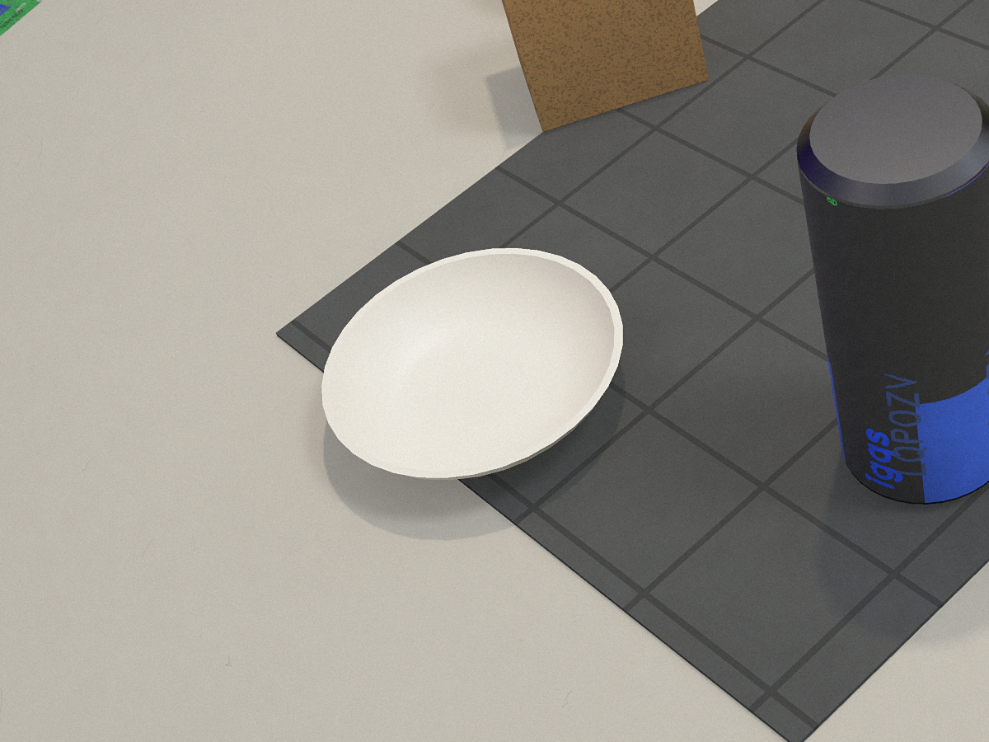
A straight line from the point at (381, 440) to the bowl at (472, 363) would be 48 mm long.
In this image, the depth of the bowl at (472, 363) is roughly 605 mm.
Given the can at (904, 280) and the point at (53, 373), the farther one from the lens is the point at (53, 373).
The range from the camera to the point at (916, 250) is 435 mm.
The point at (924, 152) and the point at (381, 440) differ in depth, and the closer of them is the point at (924, 152).
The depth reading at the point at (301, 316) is 653 mm.
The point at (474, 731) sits 504 mm from the camera.
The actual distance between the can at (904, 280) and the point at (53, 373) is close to 370 mm.
